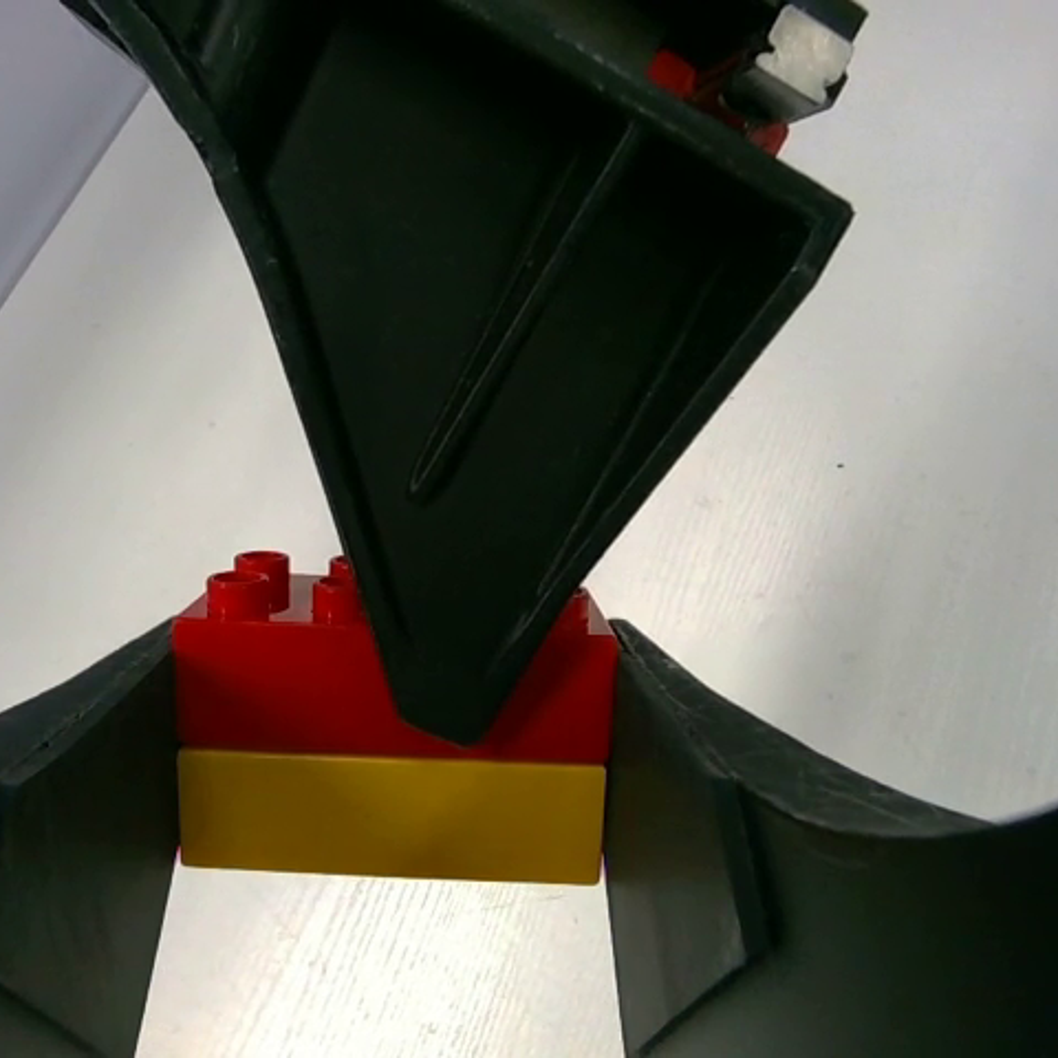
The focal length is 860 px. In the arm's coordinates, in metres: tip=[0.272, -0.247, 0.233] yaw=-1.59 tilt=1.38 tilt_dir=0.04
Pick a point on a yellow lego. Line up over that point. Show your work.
Yellow lego: at (479, 821)
Spot straight below the gripper: (386, 640)
Gap right in the image ≈ 0.015 m
Gap up in the image ≈ -0.031 m
Image right, in the arm's axes = (cos(yaw), sin(yaw)) = (cos(-1.59), sin(-1.59)) = (-0.019, -1.000)
Image up, in the arm's axes = (-sin(yaw), cos(yaw)) = (1.000, -0.019)
Move = gap right × image right + gap up × image up = 0.015 × (-0.019, -1.000) + (-0.031) × (1.000, -0.019) = (-0.031, -0.014) m
Target = tip + move = (0.272, -0.247) + (-0.031, -0.014) = (0.241, -0.261) m
Distance to move = √((-0.031)² + (-0.014)²) = 0.034 m
Lined up to begin with (within 0.02 m)? 0.034 ≥ 0.02, so no
